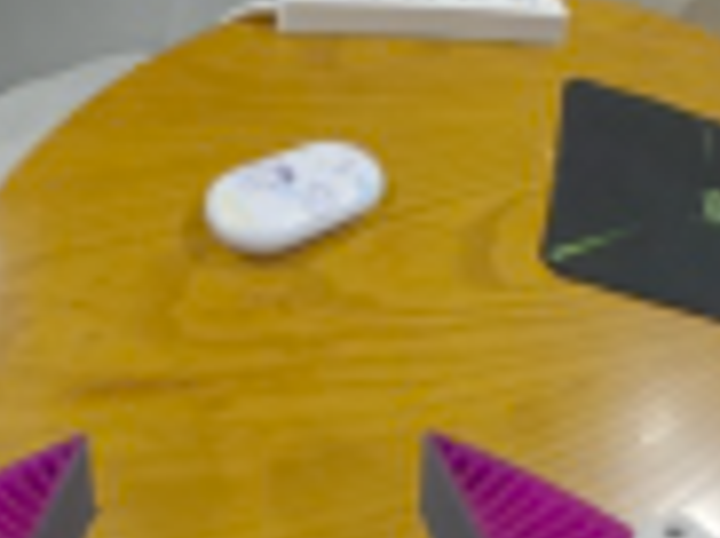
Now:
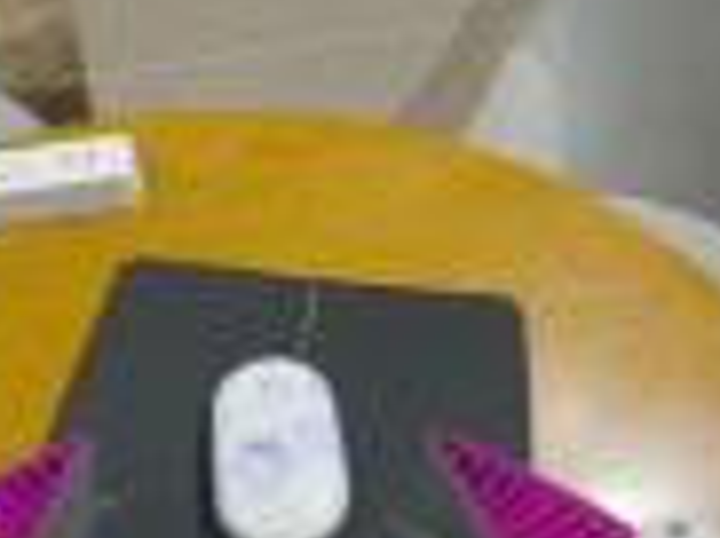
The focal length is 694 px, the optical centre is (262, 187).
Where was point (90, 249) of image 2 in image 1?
[536, 68]
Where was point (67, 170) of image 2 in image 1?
[514, 2]
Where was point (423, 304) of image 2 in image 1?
out of view
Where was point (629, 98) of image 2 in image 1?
out of view
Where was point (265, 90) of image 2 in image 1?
hidden
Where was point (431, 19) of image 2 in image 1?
out of view
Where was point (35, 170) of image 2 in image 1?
out of view
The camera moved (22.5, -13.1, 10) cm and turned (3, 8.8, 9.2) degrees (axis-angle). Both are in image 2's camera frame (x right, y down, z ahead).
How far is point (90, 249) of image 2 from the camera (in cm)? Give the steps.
Match in image 1: (536, 68)
Lens distortion: too large to triangulate
Depth by eye ≈ 43.0 cm
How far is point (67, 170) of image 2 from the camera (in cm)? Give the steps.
Match in image 1: (514, 2)
Lens distortion: too large to triangulate
Depth by eye ≈ 44.5 cm
